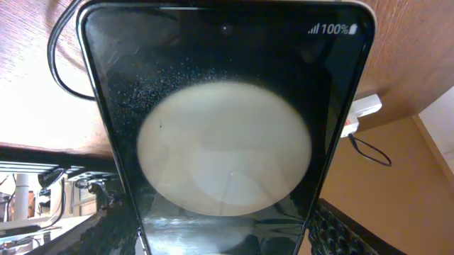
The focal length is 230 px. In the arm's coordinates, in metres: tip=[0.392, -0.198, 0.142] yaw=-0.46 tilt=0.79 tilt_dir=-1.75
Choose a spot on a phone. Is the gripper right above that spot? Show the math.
Phone: at (227, 142)
Spot straight below the gripper: (225, 209)
Error right in the image ≈ 0.006 m
Error up in the image ≈ 0.030 m
Image right, in the arm's axes = (cos(yaw), sin(yaw)) = (cos(-0.46), sin(-0.46)) = (0.896, -0.444)
Image up, in the arm's axes = (-sin(yaw), cos(yaw)) = (0.444, 0.896)
Move = error right · image right + error up · image up = 0.006 · (0.896, -0.444) + 0.030 · (0.444, 0.896) = (0.019, 0.024) m
Target = tip + move = (0.392, -0.198) + (0.019, 0.024) = (0.411, -0.174) m
Distance to move = √(0.019² + 0.024²) = 0.031 m
Lined up (within 0.02 m)? 0.031 ≥ 0.02, so no
